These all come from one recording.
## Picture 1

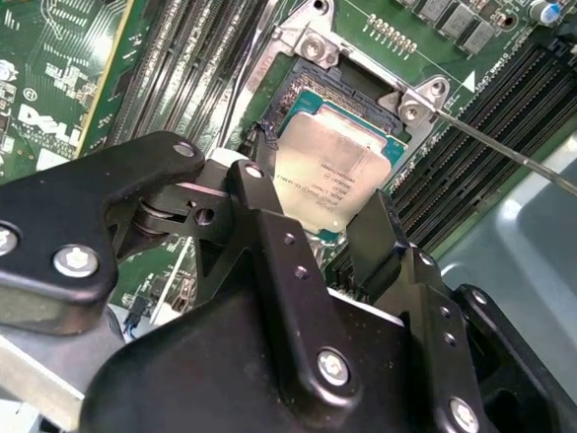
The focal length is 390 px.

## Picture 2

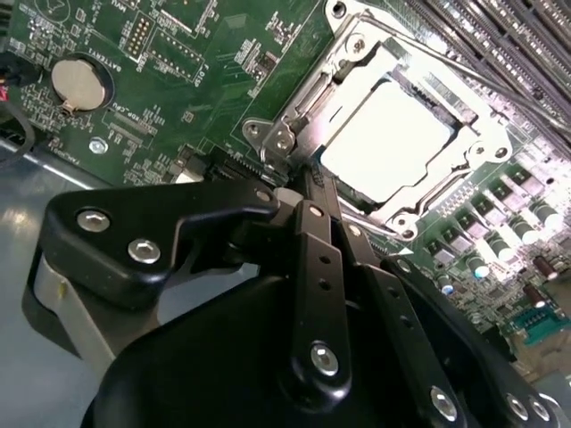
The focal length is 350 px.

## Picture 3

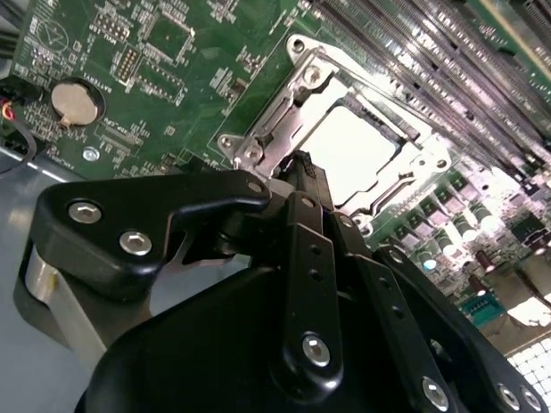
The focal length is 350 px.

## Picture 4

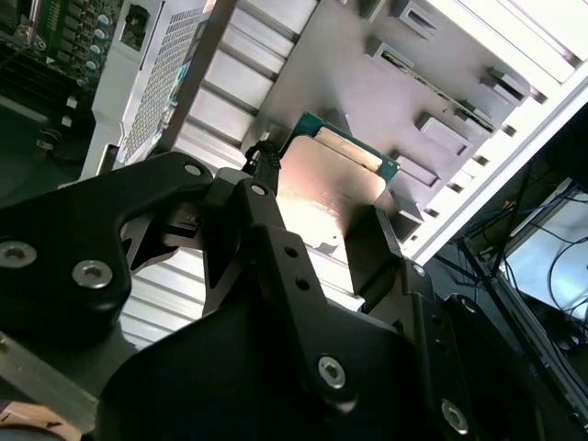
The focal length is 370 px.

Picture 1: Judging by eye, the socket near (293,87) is 15 centimetres from the camera.
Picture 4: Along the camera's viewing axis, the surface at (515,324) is 106 centimetres out.
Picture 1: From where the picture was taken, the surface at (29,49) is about 15 centimetres away.
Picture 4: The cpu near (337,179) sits 15 centimetres from the camera.
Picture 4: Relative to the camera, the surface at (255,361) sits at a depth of 7 centimetres.
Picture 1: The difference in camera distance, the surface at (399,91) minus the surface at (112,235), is 6 centimetres.
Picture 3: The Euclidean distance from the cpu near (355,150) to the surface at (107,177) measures 13 centimetres.
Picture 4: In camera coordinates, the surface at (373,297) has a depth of 13 centimetres.
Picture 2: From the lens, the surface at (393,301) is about 9 centimetres away.
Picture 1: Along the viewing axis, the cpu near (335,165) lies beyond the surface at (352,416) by 8 centimetres.
